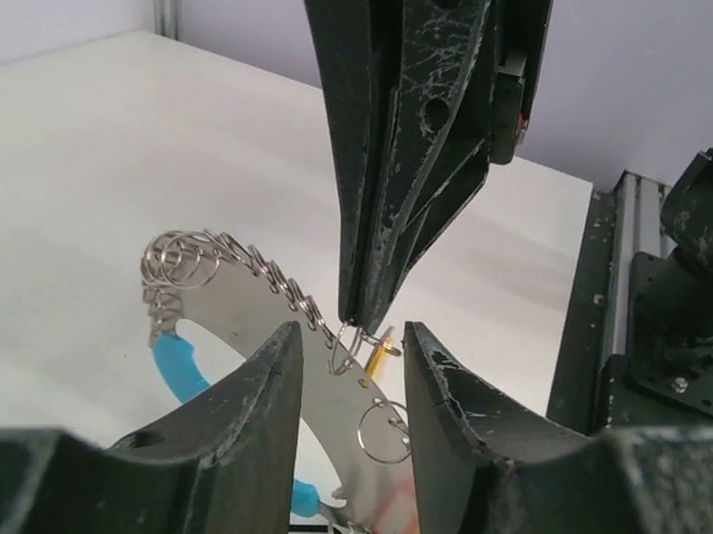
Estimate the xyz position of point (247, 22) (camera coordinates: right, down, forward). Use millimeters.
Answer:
(-165, -371, 828)

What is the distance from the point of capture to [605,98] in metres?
0.682

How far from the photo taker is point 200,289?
0.699 ft

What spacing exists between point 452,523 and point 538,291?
433 mm

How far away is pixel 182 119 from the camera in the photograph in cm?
62.3

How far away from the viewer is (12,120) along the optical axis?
0.551 m

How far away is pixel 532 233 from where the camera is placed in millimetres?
559

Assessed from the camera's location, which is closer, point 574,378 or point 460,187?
point 460,187

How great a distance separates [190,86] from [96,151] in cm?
20.6

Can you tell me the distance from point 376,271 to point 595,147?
63.9 centimetres

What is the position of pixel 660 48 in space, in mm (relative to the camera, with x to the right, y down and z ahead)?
(355, -255, 632)

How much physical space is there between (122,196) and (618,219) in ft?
1.733

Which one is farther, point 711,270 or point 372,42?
point 711,270

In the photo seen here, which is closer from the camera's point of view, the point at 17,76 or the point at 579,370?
the point at 579,370

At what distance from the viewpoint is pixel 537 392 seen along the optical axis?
0.385 meters

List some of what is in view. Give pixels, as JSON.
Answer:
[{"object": "blue band", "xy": [177, 366]}]

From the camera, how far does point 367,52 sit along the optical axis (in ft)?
0.499

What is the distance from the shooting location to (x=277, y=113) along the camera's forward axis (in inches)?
26.92
